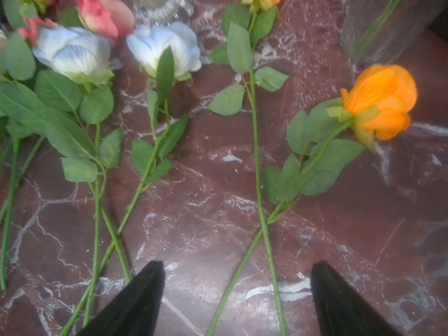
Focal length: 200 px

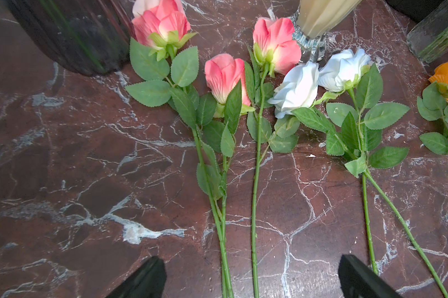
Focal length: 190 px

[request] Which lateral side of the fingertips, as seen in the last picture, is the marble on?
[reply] Left
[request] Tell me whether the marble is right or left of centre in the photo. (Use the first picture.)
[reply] Right
